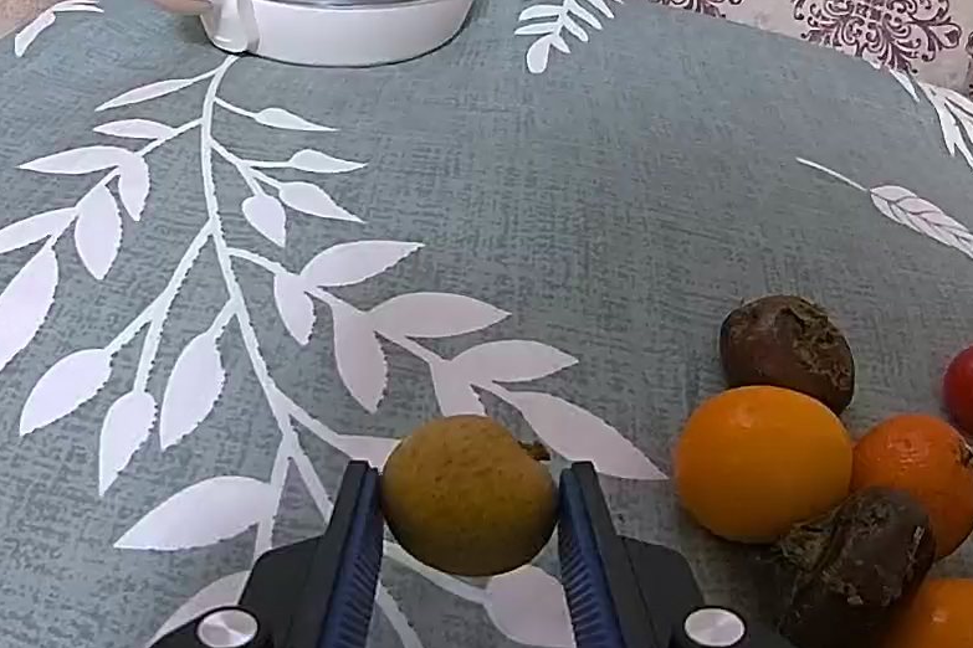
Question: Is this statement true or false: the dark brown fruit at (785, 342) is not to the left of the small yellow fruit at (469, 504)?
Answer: true

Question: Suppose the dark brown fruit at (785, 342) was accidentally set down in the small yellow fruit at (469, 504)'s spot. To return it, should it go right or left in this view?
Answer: right

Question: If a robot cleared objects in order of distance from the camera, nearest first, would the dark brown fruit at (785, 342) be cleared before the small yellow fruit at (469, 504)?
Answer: no

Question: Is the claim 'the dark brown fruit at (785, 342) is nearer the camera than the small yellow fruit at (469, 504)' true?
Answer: no

